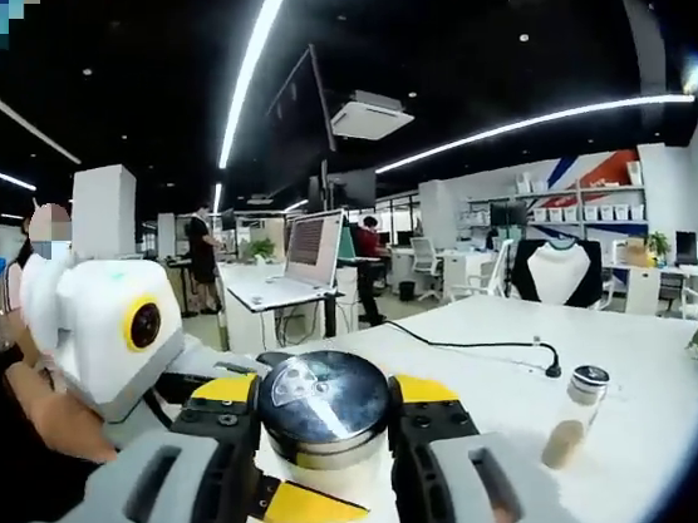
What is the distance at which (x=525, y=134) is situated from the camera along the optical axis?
366.2cm

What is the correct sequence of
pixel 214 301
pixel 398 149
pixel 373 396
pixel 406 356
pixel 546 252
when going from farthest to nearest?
1. pixel 398 149
2. pixel 214 301
3. pixel 546 252
4. pixel 406 356
5. pixel 373 396

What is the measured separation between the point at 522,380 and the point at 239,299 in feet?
2.495

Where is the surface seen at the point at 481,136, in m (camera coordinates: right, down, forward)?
(2.040, -1.863, 3.313)

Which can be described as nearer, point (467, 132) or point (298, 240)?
point (298, 240)

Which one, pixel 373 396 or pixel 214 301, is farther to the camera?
pixel 214 301

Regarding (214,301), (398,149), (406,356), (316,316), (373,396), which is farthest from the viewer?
(398,149)

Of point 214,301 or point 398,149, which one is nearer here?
point 214,301

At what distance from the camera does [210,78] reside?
2099 millimetres

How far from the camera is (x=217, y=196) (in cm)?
519.4

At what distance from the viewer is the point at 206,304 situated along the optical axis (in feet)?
11.761

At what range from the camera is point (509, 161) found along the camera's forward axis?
4635 millimetres

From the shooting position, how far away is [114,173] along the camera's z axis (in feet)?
10.358

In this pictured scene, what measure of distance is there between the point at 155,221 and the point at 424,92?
5.696 metres

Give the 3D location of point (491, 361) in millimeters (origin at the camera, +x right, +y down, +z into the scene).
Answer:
(319, 219, 494)

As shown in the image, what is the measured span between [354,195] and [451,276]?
6.486 feet

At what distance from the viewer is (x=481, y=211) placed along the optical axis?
16.940 feet

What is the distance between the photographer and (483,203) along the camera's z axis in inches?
204.21

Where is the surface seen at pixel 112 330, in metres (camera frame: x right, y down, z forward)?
(-0.093, 0.029, 0.071)

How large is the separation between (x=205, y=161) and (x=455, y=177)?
18.082 feet

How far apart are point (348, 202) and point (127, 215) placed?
453.1 cm

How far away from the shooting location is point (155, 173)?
14.248ft

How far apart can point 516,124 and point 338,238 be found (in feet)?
11.736
